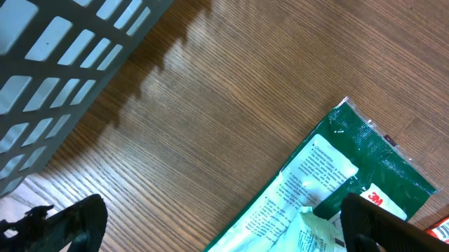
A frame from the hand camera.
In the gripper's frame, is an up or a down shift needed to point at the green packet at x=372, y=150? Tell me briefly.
Shift down.

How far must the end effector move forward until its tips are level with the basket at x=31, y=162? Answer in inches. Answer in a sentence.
Moving straight along its axis, the tool tip reaches the level of the basket at x=31, y=162 after 4 in.

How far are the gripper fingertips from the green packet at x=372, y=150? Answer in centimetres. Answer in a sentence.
The distance separating the green packet at x=372, y=150 from the fingertips is 19 cm.

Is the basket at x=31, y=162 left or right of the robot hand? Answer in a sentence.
Relative to my fingers, the basket at x=31, y=162 is on my left.

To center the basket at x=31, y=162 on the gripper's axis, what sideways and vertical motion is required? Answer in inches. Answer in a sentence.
It's 7 in left and 2 in down in the gripper's frame.

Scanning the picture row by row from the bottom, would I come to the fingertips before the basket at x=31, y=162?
Yes.

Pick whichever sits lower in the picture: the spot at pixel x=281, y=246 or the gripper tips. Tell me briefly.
In the picture, the spot at pixel x=281, y=246 appears lower than the gripper tips.

